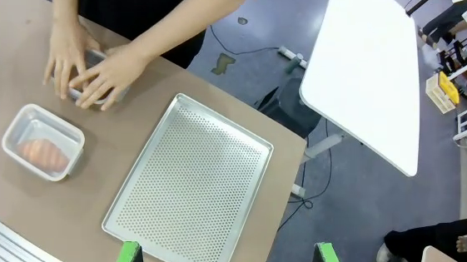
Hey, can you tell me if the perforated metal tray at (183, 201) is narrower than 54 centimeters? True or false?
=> True
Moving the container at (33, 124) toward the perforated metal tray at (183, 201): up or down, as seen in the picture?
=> Down
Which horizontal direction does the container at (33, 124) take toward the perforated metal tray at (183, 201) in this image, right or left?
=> Right
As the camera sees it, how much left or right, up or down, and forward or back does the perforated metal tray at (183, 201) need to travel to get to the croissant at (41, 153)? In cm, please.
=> 31 centimeters to the left, 11 centimeters up, 13 centimeters back
